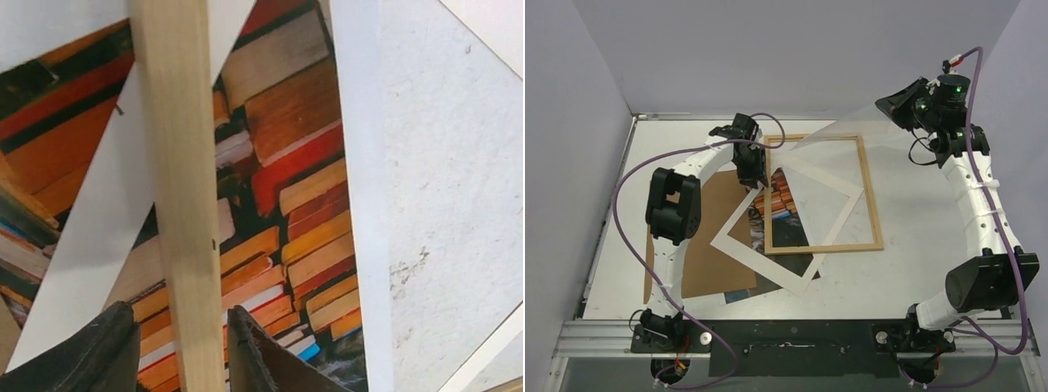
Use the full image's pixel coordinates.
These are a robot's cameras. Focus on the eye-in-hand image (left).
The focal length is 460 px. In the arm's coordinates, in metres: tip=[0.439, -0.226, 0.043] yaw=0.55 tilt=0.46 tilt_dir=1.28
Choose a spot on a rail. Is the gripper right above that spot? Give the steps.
Rail: pixel (178, 159)
Where the gripper would land: (156, 267)
Error right in the image ≈ 0.007 m
Error up in the image ≈ 0.045 m
Image right, in the arm's axes = (cos(yaw), sin(yaw)) = (cos(0.55), sin(0.55)) = (0.853, 0.523)
Image up, in the arm's axes = (-sin(yaw), cos(yaw)) = (-0.523, 0.853)
Move = error right × image right + error up × image up = 0.007 × (0.853, 0.523) + 0.045 × (-0.523, 0.853) = (-0.018, 0.042) m
Goal = tip + move = (0.439, -0.226) + (-0.018, 0.042) = (0.421, -0.184) m
Length of the move = √((-0.018)² + 0.042²) = 0.046 m
Lined up (within 0.02 m)? 0.046 ≥ 0.02, so no
